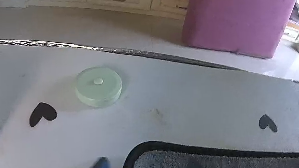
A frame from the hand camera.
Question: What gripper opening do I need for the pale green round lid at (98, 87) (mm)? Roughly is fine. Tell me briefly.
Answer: That'd be about 51 mm.

